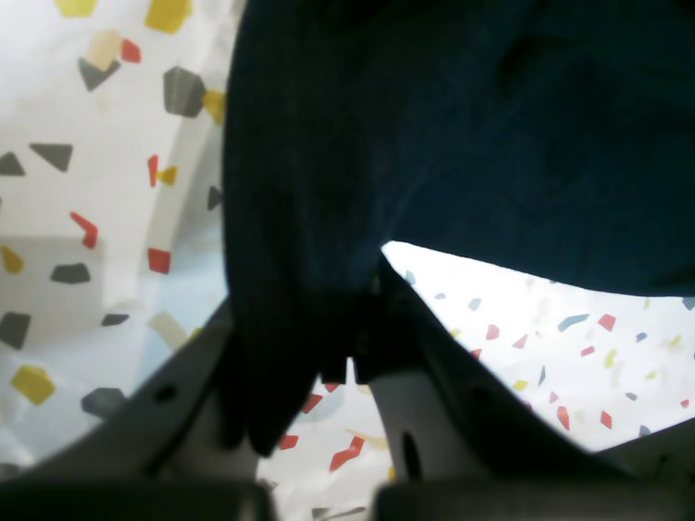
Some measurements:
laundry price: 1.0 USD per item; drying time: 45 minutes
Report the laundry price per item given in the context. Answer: 1.0 USD per item
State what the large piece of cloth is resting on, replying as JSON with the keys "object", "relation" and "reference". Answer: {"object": "dark cloth", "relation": "on", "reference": "speckled white surface"}
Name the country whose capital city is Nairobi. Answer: Kenya
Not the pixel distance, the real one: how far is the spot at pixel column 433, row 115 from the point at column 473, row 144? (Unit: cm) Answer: 2.1
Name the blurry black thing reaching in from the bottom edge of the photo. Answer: A gripper
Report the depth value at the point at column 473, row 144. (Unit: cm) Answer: 14.9
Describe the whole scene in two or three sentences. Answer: A large piece of dark navy fabric lies over a white surface patterned with scattered angular flecks in red, yellow and grey. Dark gripper fingers reach in from the bottom of the view and meet the fabric near the middle. The gripper is blurry, and part of the surface on the left is in shadow.
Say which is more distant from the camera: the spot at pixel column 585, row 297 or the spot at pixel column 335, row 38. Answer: spot at pixel column 585, row 297
